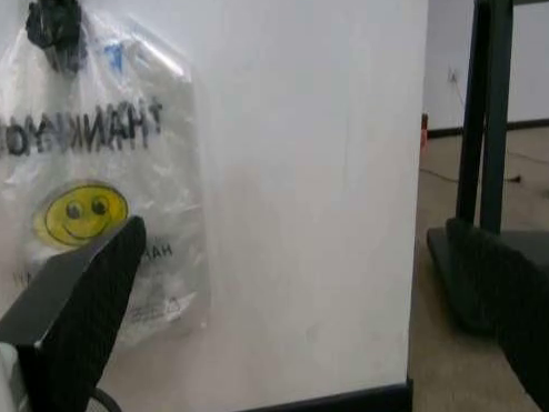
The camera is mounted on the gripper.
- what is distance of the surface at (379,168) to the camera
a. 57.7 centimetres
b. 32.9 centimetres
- a.
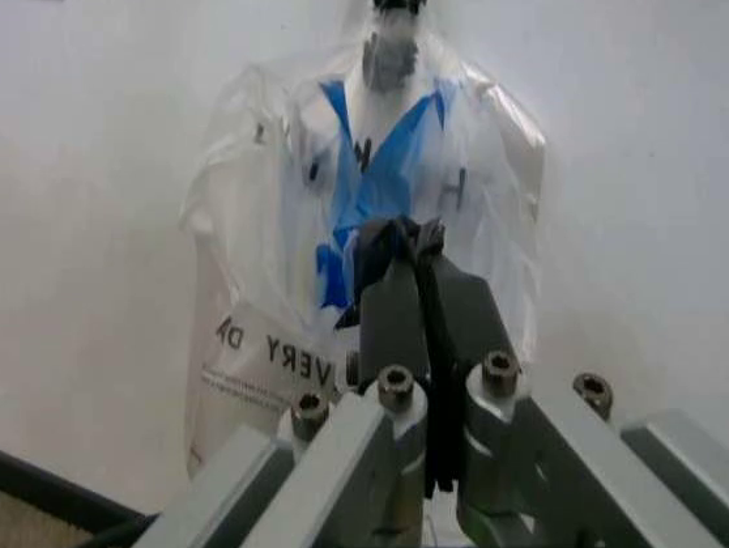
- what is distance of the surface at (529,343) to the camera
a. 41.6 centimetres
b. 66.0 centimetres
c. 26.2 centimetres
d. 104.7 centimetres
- a.
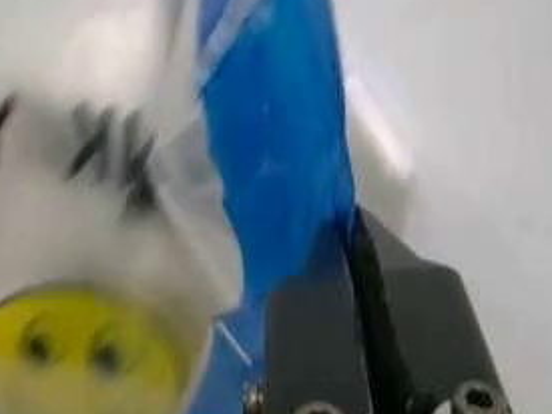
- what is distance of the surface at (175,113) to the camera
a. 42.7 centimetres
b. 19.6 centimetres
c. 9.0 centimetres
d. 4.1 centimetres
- a.
